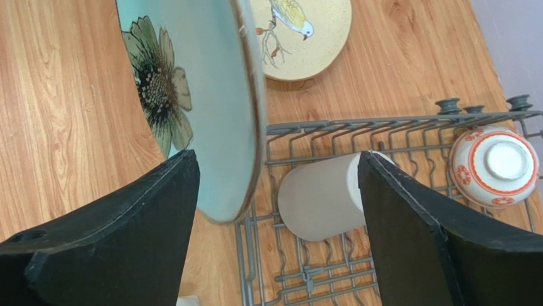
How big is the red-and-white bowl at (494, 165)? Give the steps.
Real size ≈ 10.4 cm
Edges: (494, 126), (494, 207)
Size in the image = 207 - 126 = 81 px
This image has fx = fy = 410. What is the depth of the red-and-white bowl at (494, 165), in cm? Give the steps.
Distance from the camera = focal length · real size / size in the image = 410 · 10.4 / 81 = 52.6 cm
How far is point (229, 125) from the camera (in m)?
0.186
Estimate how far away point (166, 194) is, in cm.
11.0
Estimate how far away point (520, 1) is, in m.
0.589
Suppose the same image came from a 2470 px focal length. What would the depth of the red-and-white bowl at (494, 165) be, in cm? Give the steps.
Distance from the camera = focal length · real size / size in the image = 2470 · 10.4 / 81 = 317.1 cm
